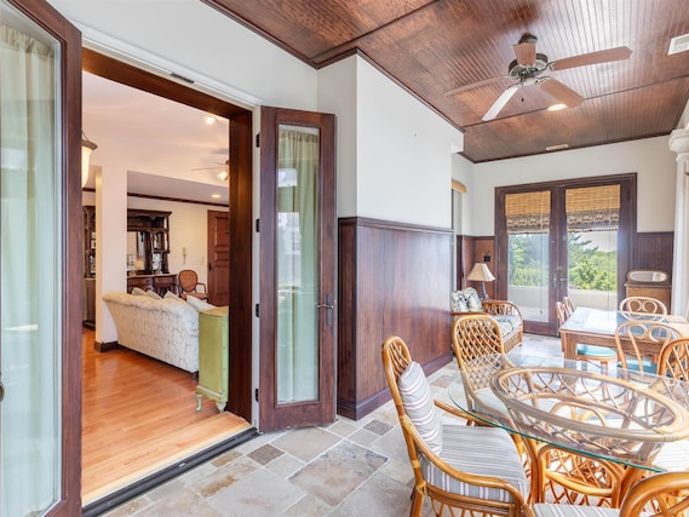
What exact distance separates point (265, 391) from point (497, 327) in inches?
67.5

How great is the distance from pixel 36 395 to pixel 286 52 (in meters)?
2.77

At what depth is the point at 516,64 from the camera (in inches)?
113

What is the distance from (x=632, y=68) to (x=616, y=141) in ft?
7.94

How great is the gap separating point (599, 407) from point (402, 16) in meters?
2.66

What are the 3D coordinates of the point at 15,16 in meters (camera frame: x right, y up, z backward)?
(-1.30, 0.95, -1.41)

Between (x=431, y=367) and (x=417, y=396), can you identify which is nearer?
(x=417, y=396)

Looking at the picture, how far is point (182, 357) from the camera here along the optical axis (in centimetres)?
384

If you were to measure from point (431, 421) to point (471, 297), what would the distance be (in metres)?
3.99

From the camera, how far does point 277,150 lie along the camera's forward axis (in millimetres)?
2654

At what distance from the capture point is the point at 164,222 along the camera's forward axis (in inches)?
298

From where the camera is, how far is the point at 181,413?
9.76 ft

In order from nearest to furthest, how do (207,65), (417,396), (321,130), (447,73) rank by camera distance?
(417,396), (207,65), (321,130), (447,73)

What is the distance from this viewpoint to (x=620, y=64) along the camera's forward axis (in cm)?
321

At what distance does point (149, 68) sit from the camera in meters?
2.09

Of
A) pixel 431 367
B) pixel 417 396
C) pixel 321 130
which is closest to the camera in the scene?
pixel 417 396

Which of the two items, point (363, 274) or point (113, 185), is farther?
point (113, 185)

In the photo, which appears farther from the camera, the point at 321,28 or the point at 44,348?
the point at 321,28

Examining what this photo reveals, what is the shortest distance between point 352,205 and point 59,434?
226 centimetres

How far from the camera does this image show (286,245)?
2775 mm

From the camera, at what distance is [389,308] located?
3.32 metres

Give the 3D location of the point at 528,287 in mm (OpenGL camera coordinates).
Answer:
(3068, -487, -6021)

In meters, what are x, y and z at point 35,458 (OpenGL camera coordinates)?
(-1.30, -0.84, -1.51)
